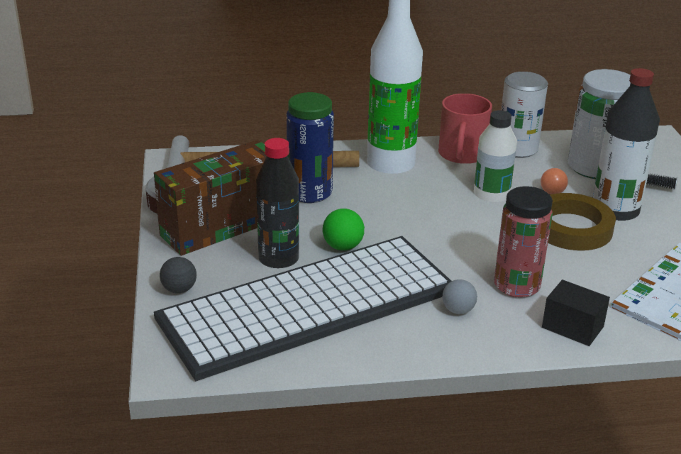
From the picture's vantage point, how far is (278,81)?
3405 mm

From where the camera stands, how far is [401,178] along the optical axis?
1518 millimetres

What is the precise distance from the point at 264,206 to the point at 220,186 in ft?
0.277

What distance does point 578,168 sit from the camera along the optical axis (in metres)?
1.528

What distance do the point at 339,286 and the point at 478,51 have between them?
2.558 m

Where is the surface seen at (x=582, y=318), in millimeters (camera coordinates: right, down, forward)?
(285, 108, 1177)

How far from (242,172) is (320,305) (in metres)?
0.228

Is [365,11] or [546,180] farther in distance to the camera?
[365,11]

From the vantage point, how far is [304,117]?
137.4cm

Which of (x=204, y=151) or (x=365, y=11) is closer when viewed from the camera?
(x=204, y=151)

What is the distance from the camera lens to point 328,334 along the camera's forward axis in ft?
3.915

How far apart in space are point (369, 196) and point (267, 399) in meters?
0.439

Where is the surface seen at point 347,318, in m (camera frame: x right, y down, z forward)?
(0.008, 0.111, 1.204)

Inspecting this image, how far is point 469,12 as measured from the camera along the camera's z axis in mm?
3986

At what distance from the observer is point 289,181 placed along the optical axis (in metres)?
1.252

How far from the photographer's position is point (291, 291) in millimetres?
1242

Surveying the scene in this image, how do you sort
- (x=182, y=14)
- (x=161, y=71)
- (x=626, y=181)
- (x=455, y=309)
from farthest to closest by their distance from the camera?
(x=182, y=14) > (x=161, y=71) > (x=626, y=181) > (x=455, y=309)
